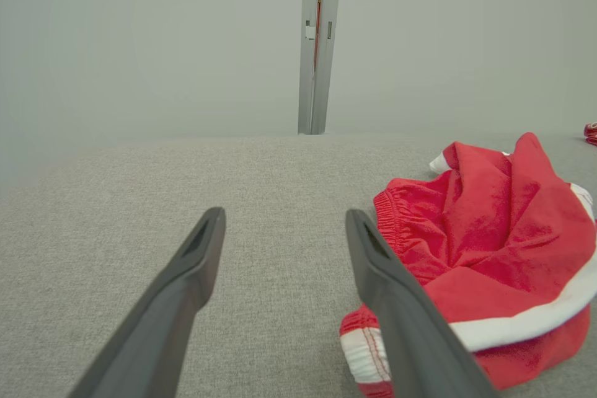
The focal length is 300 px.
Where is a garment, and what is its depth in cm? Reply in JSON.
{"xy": [491, 230], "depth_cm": 21.9}
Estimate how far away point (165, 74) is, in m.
0.679
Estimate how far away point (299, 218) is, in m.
0.280
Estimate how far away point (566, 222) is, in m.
0.203
